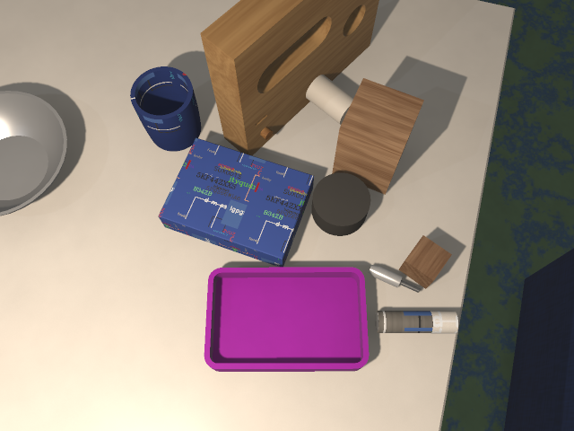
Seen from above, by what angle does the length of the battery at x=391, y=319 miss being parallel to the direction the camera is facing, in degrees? 89 degrees
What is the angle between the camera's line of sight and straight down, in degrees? 21 degrees
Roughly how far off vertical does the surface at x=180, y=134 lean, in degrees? 2 degrees
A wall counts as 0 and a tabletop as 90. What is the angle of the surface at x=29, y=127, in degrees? 51 degrees
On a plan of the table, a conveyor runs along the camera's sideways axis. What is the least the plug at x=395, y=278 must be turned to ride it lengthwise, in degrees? 26 degrees
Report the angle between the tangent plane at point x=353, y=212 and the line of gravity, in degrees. 90 degrees
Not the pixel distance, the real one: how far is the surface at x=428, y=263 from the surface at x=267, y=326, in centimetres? 14 cm
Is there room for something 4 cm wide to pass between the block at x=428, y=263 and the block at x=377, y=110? yes
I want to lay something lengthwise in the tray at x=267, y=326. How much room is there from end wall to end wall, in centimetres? 12 cm
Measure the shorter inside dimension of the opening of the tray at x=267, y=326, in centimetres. 7 cm
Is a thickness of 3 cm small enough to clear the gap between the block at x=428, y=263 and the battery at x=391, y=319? no
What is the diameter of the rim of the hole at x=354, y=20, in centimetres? 3 cm
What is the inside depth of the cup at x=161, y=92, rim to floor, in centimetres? 6 cm
